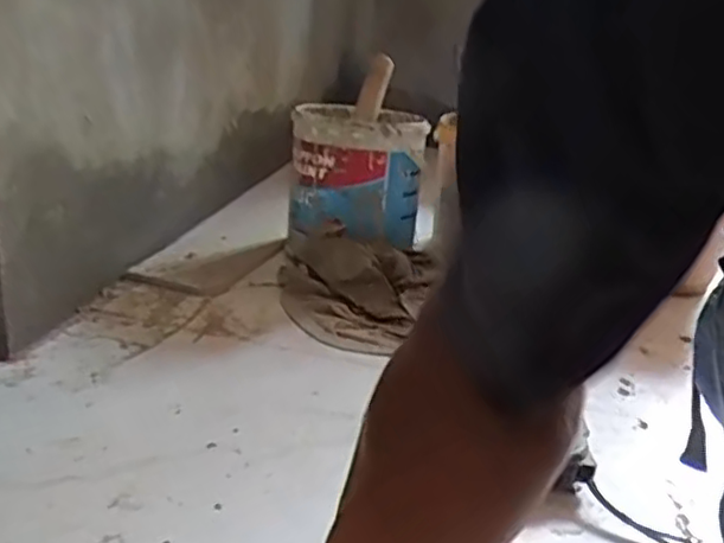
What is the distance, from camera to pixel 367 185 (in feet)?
3.182

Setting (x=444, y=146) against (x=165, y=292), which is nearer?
(x=165, y=292)

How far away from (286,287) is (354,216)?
139mm

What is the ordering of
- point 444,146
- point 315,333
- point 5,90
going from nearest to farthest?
1. point 5,90
2. point 315,333
3. point 444,146

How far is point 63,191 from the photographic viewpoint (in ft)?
2.612

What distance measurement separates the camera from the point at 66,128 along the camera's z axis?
758mm

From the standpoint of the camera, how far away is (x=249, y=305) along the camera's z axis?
892 millimetres

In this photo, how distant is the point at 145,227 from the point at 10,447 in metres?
0.469

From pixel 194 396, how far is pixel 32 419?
0.437 feet

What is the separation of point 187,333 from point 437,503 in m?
0.572

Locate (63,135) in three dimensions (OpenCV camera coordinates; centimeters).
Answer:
(-29.5, -13.4, 75.7)

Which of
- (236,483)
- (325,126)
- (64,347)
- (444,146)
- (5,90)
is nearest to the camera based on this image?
(236,483)

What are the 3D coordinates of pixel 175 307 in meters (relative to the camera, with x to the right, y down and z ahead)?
(-0.211, 0.041, 0.862)

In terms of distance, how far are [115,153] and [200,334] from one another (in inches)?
9.88

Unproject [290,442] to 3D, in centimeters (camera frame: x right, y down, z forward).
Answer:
(-5.9, 14.3, 63.2)

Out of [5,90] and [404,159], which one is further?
[404,159]

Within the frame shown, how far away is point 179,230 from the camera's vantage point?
1119 millimetres

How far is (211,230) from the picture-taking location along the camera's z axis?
1159 mm

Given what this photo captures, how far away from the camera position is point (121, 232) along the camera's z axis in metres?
0.967

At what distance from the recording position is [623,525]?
0.579m

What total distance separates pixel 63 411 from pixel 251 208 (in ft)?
2.327

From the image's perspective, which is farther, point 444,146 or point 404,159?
point 444,146

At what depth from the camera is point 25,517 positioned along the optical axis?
1.733ft
